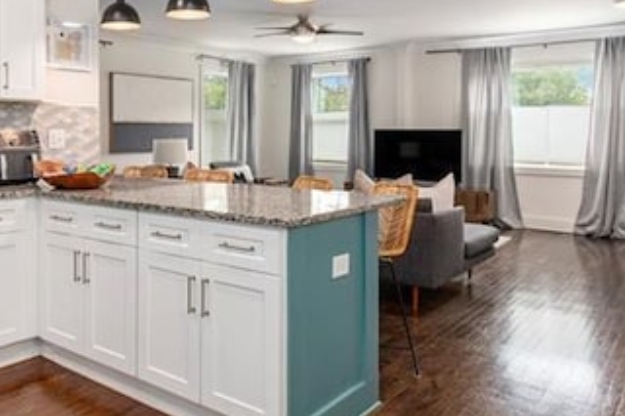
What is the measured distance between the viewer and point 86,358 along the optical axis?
293 cm

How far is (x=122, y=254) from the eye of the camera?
2662mm

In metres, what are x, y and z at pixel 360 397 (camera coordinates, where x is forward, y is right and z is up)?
(2.75, 0.18, -0.81)

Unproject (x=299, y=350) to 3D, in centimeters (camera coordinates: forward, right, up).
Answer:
(229, -6, -52)

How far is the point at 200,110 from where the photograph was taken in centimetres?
873

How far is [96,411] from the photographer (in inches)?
103

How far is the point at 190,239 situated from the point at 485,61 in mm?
6760

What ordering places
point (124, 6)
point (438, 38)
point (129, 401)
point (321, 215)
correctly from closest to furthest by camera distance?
point (321, 215) → point (129, 401) → point (124, 6) → point (438, 38)

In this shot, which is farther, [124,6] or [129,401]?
[124,6]

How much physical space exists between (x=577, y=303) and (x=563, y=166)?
148 inches

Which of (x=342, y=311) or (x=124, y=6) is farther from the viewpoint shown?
(x=124, y=6)

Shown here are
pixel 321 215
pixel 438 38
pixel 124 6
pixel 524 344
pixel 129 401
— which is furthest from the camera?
pixel 438 38

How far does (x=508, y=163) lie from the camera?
831cm

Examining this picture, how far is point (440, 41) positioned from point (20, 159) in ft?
21.8

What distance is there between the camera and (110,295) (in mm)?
2732

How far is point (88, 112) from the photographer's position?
3.93 m

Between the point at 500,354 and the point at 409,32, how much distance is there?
200 inches

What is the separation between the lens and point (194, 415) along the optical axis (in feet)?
8.42

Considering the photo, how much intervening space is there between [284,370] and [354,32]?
599 cm

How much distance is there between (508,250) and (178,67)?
484 cm

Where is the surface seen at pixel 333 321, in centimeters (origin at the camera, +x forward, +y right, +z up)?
(251, 6, -45)

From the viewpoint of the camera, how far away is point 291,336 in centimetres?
224

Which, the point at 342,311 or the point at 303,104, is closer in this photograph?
the point at 342,311
